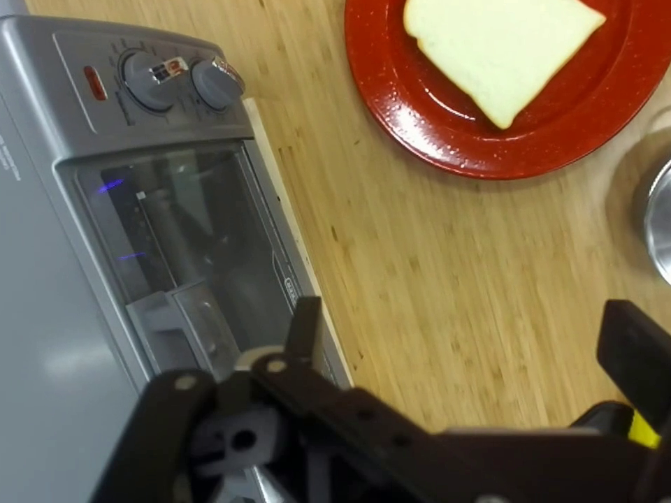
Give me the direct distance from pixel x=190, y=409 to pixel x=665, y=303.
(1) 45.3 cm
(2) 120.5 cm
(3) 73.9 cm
1
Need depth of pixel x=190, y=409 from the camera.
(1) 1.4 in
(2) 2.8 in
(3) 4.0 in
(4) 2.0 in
3
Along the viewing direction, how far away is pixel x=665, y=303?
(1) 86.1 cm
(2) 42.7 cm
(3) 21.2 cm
2
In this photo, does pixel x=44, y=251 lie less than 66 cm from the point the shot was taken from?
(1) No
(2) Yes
2
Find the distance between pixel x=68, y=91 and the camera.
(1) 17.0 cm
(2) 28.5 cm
2
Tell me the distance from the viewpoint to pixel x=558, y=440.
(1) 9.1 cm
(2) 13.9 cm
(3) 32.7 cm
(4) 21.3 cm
1
